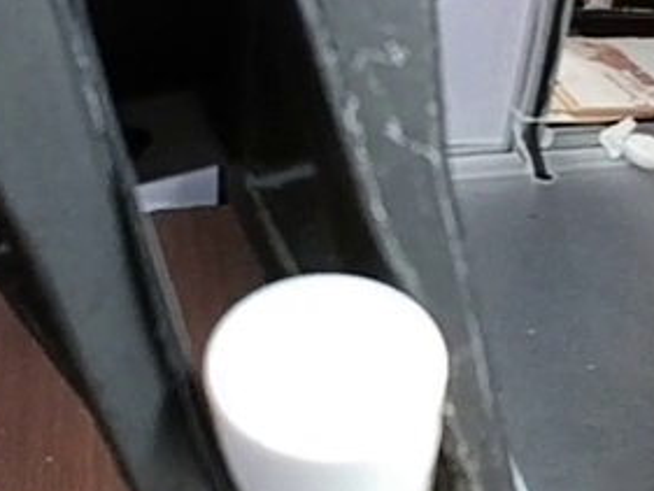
For this image, determine the depth of the spot at (159, 173). Measure in centimetres. Roughly 12.1 cm.
Let me check the distance from the spot at (159, 173) to the spot at (91, 68). Measure in centimetres. Around 6.1 cm.
Is the spot at (91, 68) in front of the spot at (596, 471), as seen from the camera? yes
From the camera's point of view, is the spot at (459, 359) or the spot at (648, 236) farther away? the spot at (648, 236)
Let me know the depth of the spot at (520, 36). Measure in centimetres. 73.0 cm, roughly.
Depth to the spot at (569, 77), please. Measure in centimetres. The depth is 93.6 cm.
How far would I have to move to get from the spot at (459, 359) to the spot at (596, 471) in a straight line in centimetres? roughly 48.3 cm
